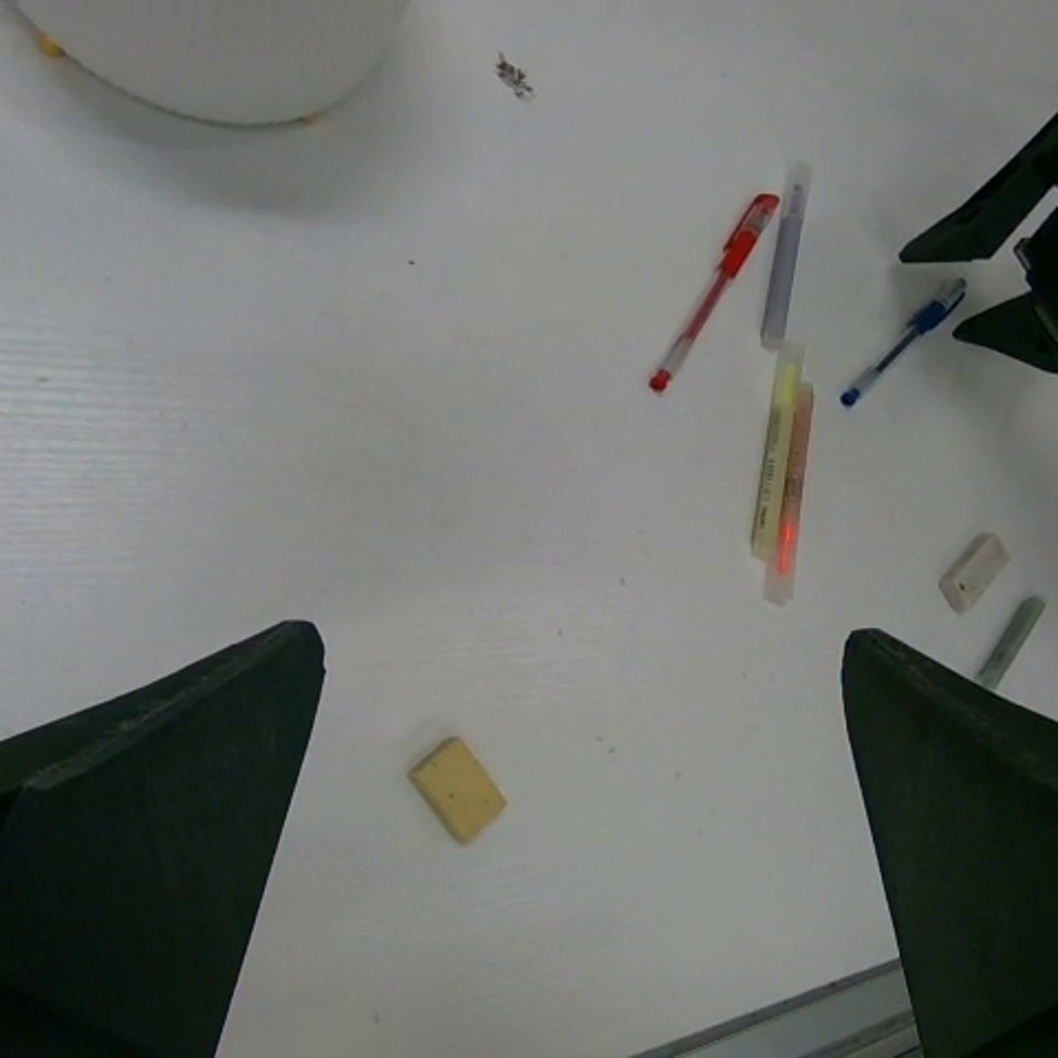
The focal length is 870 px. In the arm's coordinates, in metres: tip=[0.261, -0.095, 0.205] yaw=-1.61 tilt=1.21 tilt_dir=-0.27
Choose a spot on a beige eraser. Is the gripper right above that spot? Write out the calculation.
Beige eraser: pixel (463, 794)
Spot straight below the gripper: (314, 708)
Offset right in the picture ≈ 0.055 m
Offset up in the picture ≈ -0.029 m
Picture right, in the arm's axes = (cos(yaw), sin(yaw)) = (cos(-1.61), sin(-1.61)) = (-0.039, -0.999)
Picture up, in the arm's axes = (-sin(yaw), cos(yaw)) = (0.999, -0.039)
Move = offset right × picture right + offset up × picture up = 0.055 × (-0.039, -0.999) + (-0.029) × (0.999, -0.039) = (-0.031, -0.054) m
Target = tip + move = (0.261, -0.095) + (-0.031, -0.054) = (0.230, -0.149) m
Length of the move = √((-0.031)² + (-0.054)²) = 0.062 m
Lined up (within 0.02 m)? 0.062 ≥ 0.02, so no
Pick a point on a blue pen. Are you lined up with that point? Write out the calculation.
Blue pen: pixel (929, 318)
Spot straight below the gripper: (314, 708)
Offset right in the picture ≈ 0.336 m
Offset up in the picture ≈ 0.247 m
Picture right, in the arm's axes = (cos(yaw), sin(yaw)) = (cos(-1.61), sin(-1.61)) = (-0.039, -0.999)
Picture up, in the arm's axes = (-sin(yaw), cos(yaw)) = (0.999, -0.039)
Move = offset right × picture right + offset up × picture up = 0.336 × (-0.039, -0.999) + 0.247 × (0.999, -0.039) = (0.234, -0.345) m
Target = tip + move = (0.261, -0.095) + (0.234, -0.345) = (0.495, -0.440) m
Length of the move = √(0.234² + (-0.345)²) = 0.417 m
Lined up (within 0.02 m)? 0.417 ≥ 0.02, so no
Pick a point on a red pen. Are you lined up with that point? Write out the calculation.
Red pen: pixel (757, 219)
Spot straight below the gripper: (314, 708)
Offset right in the picture ≈ 0.202 m
Offset up in the picture ≈ 0.267 m
Picture right, in the arm's axes = (cos(yaw), sin(yaw)) = (cos(-1.61), sin(-1.61)) = (-0.039, -0.999)
Picture up, in the arm's axes = (-sin(yaw), cos(yaw)) = (0.999, -0.039)
Move = offset right × picture right + offset up × picture up = 0.202 × (-0.039, -0.999) + 0.267 × (0.999, -0.039) = (0.259, -0.212) m
Target = tip + move = (0.261, -0.095) + (0.259, -0.212) = (0.520, -0.307) m
Length of the move = √(0.259² + (-0.212)²) = 0.335 m
Lined up (within 0.02 m)? 0.335 ≥ 0.02, so no
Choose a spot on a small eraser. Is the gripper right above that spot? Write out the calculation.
Small eraser: pixel (981, 563)
Spot straight below the gripper: (314, 708)
Offset right in the picture ≈ 0.366 m
Offset up in the picture ≈ 0.099 m
Picture right, in the arm's axes = (cos(yaw), sin(yaw)) = (cos(-1.61), sin(-1.61)) = (-0.039, -0.999)
Picture up, in the arm's axes = (-sin(yaw), cos(yaw)) = (0.999, -0.039)
Move = offset right × picture right + offset up × picture up = 0.366 × (-0.039, -0.999) + 0.099 × (0.999, -0.039) = (0.085, -0.369) m
Target = tip + move = (0.261, -0.095) + (0.085, -0.369) = (0.346, -0.464) m
Length of the move = √(0.085² + (-0.369)²) = 0.379 m
Lined up (within 0.02 m)? 0.379 ≥ 0.02, so no
